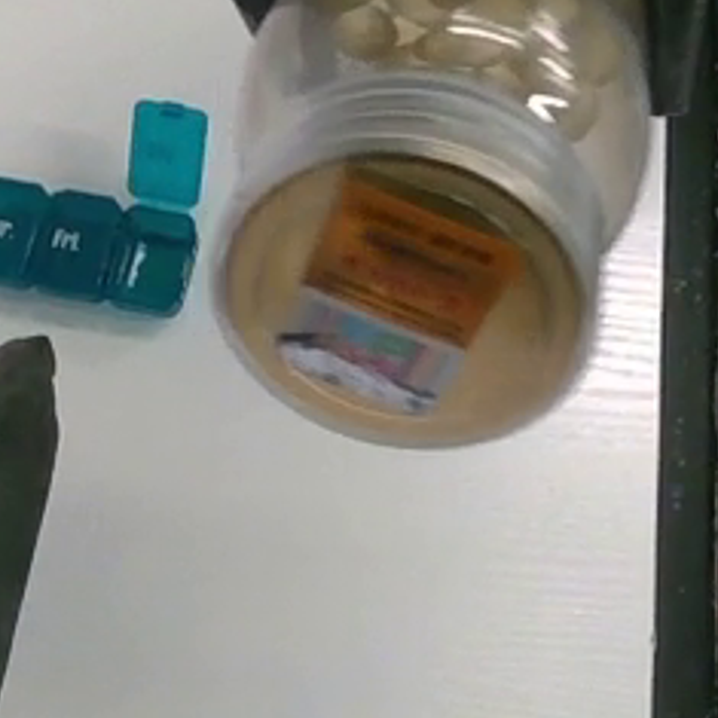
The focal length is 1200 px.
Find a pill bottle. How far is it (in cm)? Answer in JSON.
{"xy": [441, 129], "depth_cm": 11.6}
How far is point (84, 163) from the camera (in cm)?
48.1
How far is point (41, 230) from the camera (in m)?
0.448
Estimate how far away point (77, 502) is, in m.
0.435
